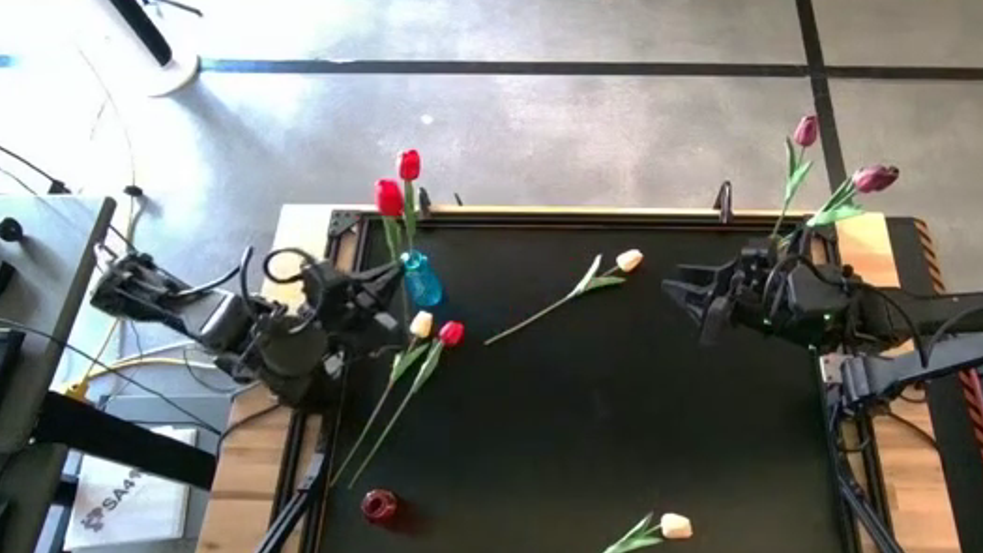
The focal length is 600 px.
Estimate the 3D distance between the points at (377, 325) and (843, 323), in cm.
54.4
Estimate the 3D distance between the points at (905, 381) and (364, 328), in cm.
76.8
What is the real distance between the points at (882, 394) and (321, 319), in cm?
79.3
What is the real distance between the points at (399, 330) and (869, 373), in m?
0.68
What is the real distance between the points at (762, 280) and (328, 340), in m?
0.52
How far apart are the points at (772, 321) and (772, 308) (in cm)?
1.6
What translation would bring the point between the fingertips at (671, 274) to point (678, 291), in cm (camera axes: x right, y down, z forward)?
0.4, 2.3, -3.2
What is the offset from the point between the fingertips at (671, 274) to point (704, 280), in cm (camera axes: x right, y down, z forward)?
4.7, 0.7, 1.0
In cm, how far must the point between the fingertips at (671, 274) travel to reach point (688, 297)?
5.2
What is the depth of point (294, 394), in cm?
90.7
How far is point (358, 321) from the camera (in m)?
0.75
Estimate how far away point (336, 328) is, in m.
0.73
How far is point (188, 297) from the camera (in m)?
0.71
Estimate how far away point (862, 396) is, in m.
0.90
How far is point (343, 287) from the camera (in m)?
0.70
